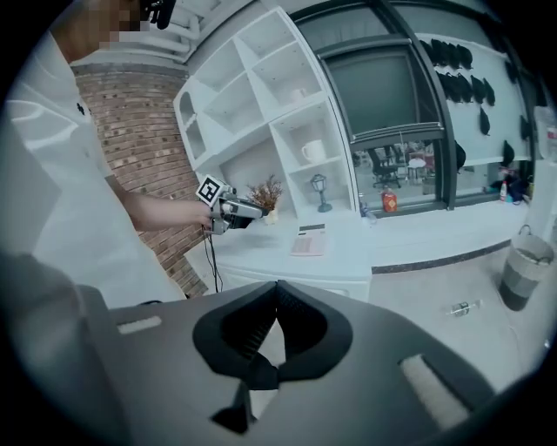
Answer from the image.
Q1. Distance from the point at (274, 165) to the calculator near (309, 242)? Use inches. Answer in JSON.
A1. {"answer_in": 27}

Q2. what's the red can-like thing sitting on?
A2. it's sitting on the window ledge.

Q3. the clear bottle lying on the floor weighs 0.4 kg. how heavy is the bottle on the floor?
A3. it weighs 0.4 kg.

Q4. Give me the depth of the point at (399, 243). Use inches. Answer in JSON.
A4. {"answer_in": 30}

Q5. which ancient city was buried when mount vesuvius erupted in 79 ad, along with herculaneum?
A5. pompeii was buried by that eruption.

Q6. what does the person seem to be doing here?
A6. using a hand-held gripper at a white desk

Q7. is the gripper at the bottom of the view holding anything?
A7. no, it doesn't look like it's holding anything.

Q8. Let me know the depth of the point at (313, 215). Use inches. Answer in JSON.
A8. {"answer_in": 26}

